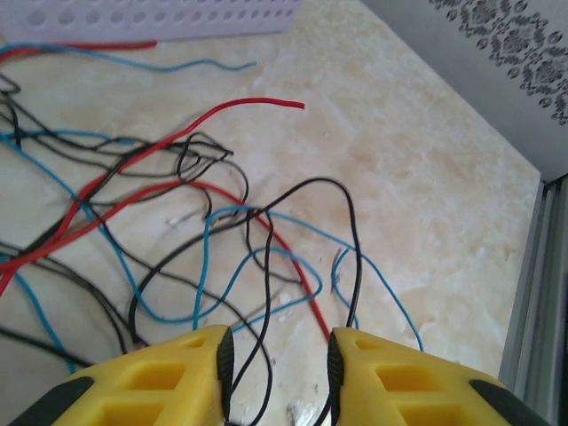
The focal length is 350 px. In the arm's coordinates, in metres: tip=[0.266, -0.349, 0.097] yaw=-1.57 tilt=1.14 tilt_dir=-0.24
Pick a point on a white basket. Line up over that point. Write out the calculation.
White basket: at (42, 21)
Spot straight below the gripper: (196, 390)
Gap right in the picture: about -0.119 m
Gap up in the picture: about 0.169 m
Picture right, in the arm's axes = (cos(yaw), sin(yaw)) = (cos(-1.57), sin(-1.57)) = (0.001, -1.000)
Picture up, in the arm's axes = (-sin(yaw), cos(yaw)) = (1.000, 0.001)
Move = gap right * picture right + gap up * picture up = -0.119 * (0.001, -1.000) + 0.169 * (1.000, 0.001) = (0.169, 0.119) m
New position = tip + move = (0.266, -0.349) + (0.169, 0.119) = (0.435, -0.230) m
Distance to move = sqrt(0.169^2 + 0.119^2) = 0.207 m
Lined up before moving (within 0.02 m)? 0.207 >= 0.02, so no
